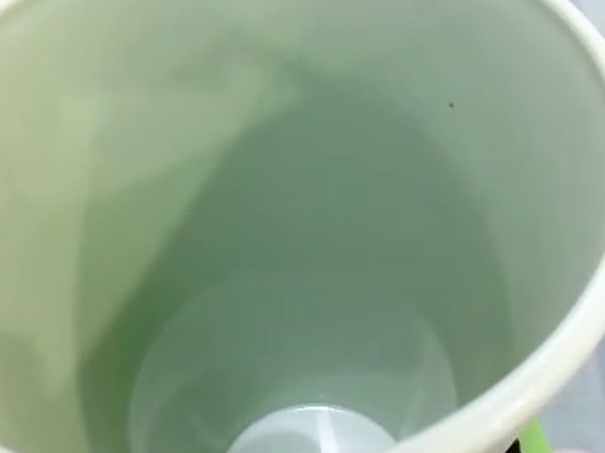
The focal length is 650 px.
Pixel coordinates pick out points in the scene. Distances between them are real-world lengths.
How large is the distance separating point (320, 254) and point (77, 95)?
6.3cm

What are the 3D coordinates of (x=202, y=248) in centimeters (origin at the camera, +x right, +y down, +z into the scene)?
(-2.1, 0.5, 13.7)

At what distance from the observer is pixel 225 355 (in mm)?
156

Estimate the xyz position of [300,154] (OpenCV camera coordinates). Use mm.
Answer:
(0, -14, 127)

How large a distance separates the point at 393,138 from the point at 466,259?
0.088 ft

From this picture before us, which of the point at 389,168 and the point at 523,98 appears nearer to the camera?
the point at 523,98

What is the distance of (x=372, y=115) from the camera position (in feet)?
0.386

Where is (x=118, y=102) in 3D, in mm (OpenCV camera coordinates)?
(-33, -22, 111)

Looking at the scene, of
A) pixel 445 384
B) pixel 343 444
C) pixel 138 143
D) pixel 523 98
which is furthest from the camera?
pixel 343 444

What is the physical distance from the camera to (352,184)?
0.129 metres

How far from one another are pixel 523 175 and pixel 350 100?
0.036 m

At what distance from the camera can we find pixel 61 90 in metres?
0.103

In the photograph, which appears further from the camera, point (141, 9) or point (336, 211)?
point (336, 211)

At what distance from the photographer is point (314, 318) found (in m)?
0.155

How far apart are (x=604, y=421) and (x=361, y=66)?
0.150m

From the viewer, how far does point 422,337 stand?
14.5 cm

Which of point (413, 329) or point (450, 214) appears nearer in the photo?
point (450, 214)

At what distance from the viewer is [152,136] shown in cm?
11.8

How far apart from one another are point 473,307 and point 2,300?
0.087 meters

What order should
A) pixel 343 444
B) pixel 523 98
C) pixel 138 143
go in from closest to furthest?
pixel 523 98
pixel 138 143
pixel 343 444

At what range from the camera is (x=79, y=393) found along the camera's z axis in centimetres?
11.4

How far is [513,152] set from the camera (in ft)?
0.328

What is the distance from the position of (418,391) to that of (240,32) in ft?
0.312
